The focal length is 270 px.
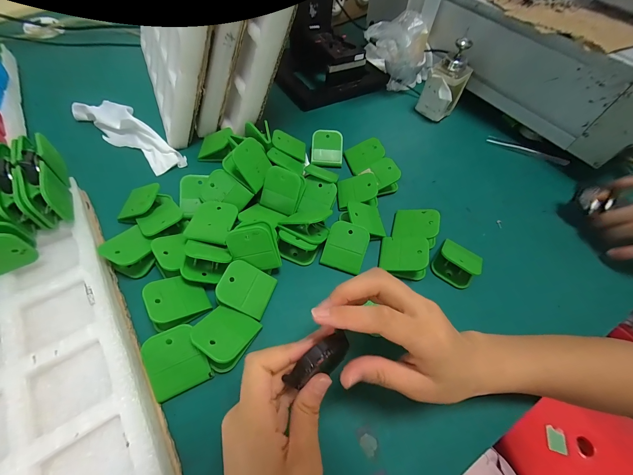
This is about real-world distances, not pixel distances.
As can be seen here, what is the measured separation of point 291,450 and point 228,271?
0.166 meters

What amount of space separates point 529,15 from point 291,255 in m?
0.484

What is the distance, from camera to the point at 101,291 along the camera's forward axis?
25.4 centimetres

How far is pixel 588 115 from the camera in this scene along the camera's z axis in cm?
36.8

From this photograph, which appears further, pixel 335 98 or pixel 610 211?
pixel 335 98

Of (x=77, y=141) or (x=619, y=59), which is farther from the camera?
(x=77, y=141)

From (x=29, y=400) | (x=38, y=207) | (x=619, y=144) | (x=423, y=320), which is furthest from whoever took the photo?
(x=619, y=144)

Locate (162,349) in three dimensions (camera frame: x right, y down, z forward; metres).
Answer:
(-0.136, 0.099, 0.235)

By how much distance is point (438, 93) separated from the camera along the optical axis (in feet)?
1.459

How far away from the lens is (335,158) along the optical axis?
402 millimetres

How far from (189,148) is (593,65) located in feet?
1.839

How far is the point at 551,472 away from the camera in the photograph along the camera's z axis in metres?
0.441

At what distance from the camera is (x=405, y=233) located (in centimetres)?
32.7

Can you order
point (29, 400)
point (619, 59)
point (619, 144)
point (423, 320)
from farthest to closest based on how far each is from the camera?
1. point (619, 144)
2. point (619, 59)
3. point (29, 400)
4. point (423, 320)

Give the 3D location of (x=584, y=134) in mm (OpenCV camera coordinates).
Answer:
(382, -146, 379)

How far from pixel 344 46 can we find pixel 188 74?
0.966 feet

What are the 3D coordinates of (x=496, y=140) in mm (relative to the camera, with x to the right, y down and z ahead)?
(307, -166, 454)

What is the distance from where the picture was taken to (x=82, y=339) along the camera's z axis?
231mm

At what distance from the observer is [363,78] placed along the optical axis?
514mm

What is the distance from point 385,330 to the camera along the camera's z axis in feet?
0.544

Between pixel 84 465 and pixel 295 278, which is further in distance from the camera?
pixel 295 278

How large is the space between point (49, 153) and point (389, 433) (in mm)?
453

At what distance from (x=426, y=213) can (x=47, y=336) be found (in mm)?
414
